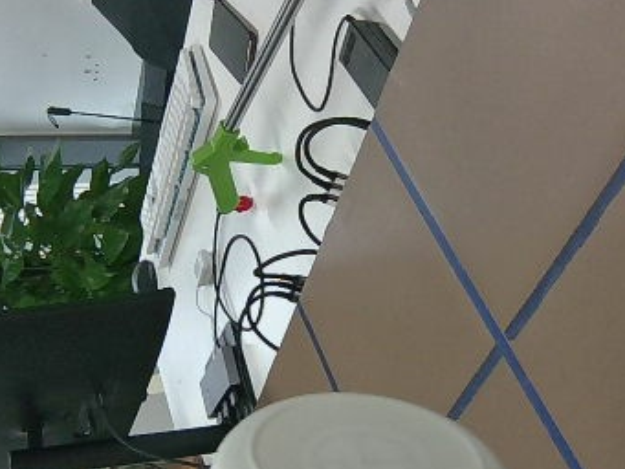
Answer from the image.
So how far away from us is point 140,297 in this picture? roughly 1.056 metres
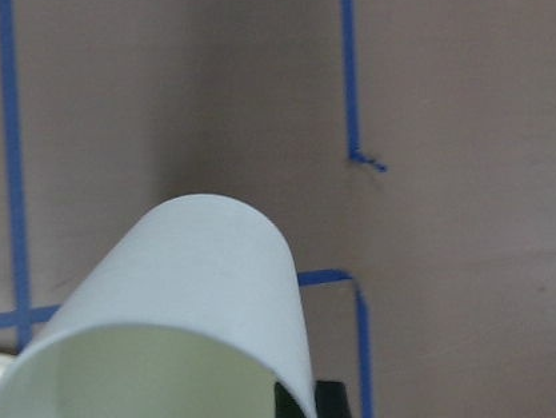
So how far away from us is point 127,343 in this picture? roughly 0.192 metres
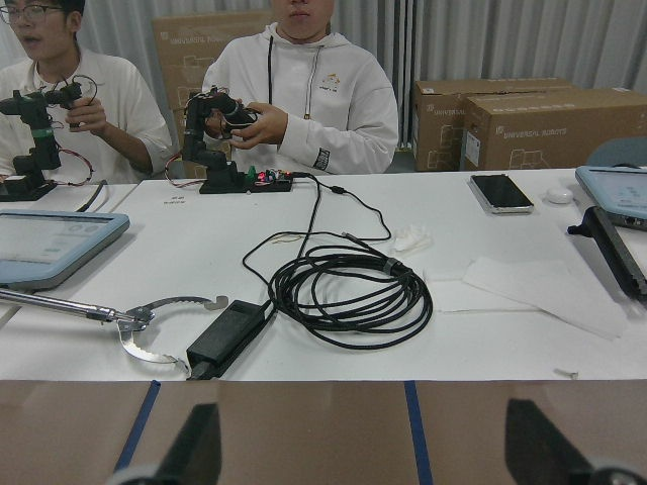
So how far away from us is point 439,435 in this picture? roughly 0.384 metres
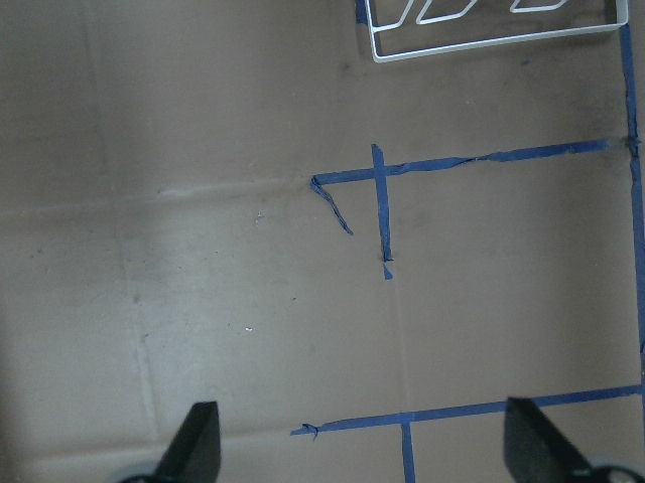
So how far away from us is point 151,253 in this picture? roughly 0.448 metres
